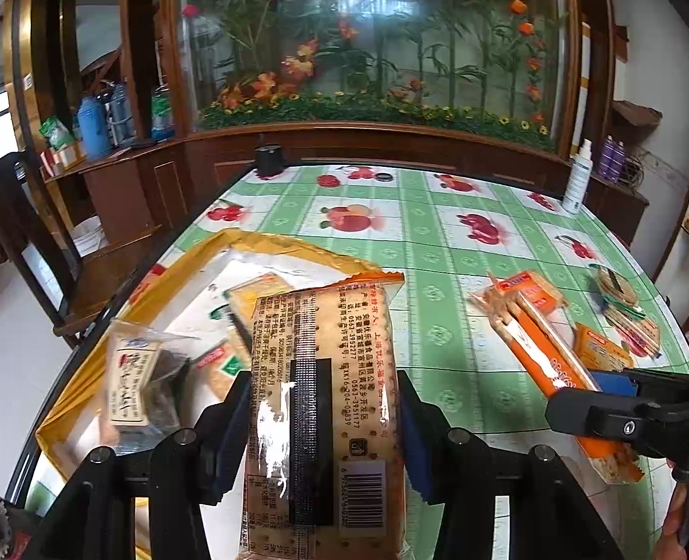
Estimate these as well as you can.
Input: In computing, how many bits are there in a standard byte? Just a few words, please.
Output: Eight bits
Input: Compare the depth of the green fruit-print tablecloth at (435, 230) and the yellow tray at (257, 242); which is closer to the camera?
Output: the yellow tray
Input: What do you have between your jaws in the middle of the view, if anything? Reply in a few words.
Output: A pack of crackers
Input: Depth reading at the spot at (131, 384), in cm?
Output: 14.0 centimetres
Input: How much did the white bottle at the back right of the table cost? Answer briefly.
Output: Can't tell from the photo
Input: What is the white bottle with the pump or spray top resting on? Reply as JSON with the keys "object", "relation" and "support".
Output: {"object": "white bottle", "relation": "on", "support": "table with a green and white tablecloth"}
